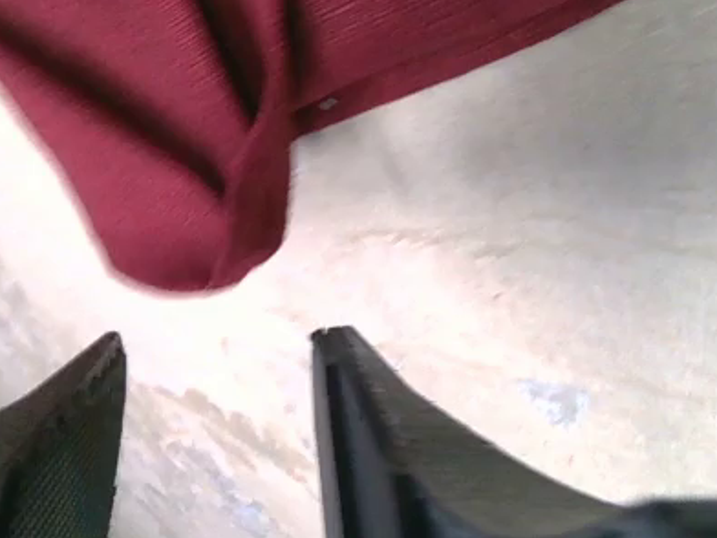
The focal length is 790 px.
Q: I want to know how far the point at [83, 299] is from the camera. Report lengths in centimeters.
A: Approx. 29.6 centimeters.
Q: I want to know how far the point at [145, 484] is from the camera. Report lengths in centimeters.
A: Approx. 41.7 centimeters.
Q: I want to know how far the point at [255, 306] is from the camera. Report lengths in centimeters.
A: Approx. 23.4 centimeters.
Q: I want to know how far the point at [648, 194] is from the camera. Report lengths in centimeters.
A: Approx. 14.3 centimeters.
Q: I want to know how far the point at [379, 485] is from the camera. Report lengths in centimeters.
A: Approx. 9.9 centimeters.
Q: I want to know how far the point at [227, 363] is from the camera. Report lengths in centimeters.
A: Approx. 26.9 centimeters.
